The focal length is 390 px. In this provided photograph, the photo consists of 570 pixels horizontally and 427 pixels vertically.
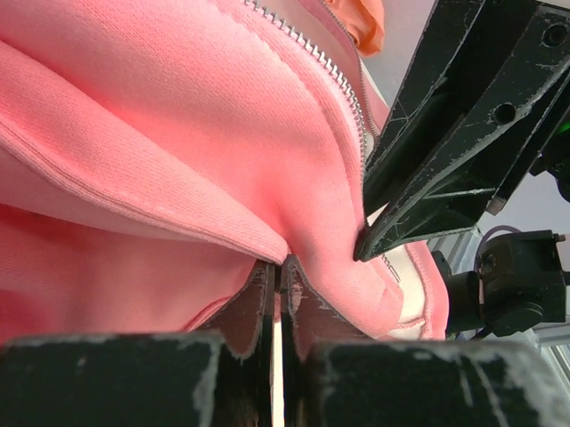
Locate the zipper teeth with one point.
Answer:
[320, 55]

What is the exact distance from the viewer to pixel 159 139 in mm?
102

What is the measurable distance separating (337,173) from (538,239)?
1.109 ft

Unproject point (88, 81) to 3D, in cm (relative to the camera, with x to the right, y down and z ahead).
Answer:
(-4.6, -3.1, 9.0)

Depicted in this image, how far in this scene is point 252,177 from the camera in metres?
0.12

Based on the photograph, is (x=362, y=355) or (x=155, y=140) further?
(x=155, y=140)

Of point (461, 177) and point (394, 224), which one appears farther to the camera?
point (461, 177)

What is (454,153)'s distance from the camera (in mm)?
157

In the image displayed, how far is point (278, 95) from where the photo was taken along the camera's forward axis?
0.10 metres

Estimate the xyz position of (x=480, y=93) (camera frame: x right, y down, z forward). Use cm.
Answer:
(8.5, -5.2, 16.7)

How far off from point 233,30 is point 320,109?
0.03 m

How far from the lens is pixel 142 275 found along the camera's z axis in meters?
0.15

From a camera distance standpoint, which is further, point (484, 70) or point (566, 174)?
point (566, 174)

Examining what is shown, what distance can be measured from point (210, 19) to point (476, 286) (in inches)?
15.58

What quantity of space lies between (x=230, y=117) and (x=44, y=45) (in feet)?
0.15

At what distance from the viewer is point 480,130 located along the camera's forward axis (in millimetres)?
156

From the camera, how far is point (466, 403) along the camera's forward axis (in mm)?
30

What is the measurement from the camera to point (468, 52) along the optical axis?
6.71 inches
